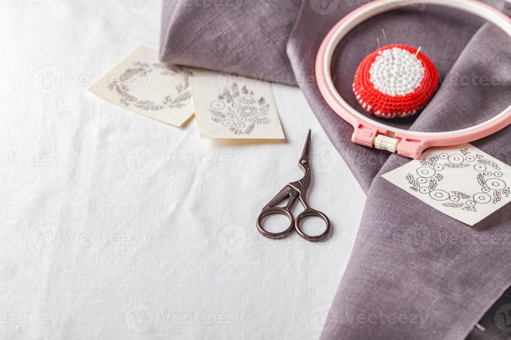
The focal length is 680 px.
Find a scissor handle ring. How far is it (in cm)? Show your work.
Location: (272, 212)
Opposite edges: (256, 223), (293, 220)
Span in pixels = sqrt((293 - 256)**2 + (223 - 220)**2) = 37 px
True span ~ 1.8 cm
Depth = focal length * true span / span in pixels = 680 * 1.8 / 37 = 33.1 cm
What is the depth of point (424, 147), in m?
0.339
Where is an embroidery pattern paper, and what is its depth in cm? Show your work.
Location: (148, 87)
Opposite edges: (105, 75), (191, 100)
Span in pixels = sqrt((191 - 105)**2 + (100 - 75)**2) = 90 px
True span ~ 5.1 cm
Depth = focal length * true span / span in pixels = 680 * 5.1 / 90 = 38.5 cm
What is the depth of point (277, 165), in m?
0.350
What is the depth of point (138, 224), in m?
0.323
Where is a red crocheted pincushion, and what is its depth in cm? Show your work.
Location: (394, 82)
Opposite edges: (353, 90), (437, 73)
Span in pixels = sqrt((437 - 353)**2 + (90 - 73)**2) = 86 px
True span ~ 4.4 cm
Depth = focal length * true span / span in pixels = 680 * 4.4 / 86 = 34.8 cm
